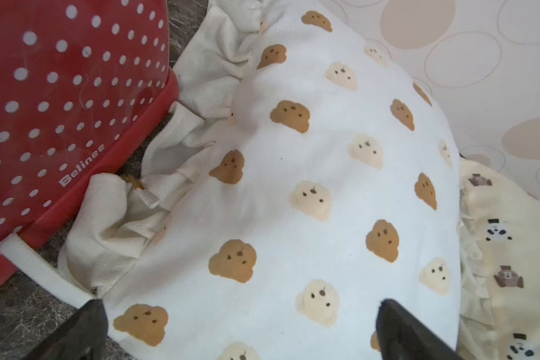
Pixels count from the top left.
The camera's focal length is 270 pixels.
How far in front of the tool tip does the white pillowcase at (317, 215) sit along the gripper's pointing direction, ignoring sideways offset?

roughly 5.0 in

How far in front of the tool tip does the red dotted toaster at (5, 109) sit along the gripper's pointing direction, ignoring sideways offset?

roughly 2.6 in

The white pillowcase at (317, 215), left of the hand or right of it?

right

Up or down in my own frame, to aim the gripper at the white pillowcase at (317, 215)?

down

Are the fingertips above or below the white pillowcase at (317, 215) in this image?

below

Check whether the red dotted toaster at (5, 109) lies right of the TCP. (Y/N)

N

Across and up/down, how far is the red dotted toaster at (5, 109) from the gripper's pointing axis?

left by 4.6 in and up by 2.0 in

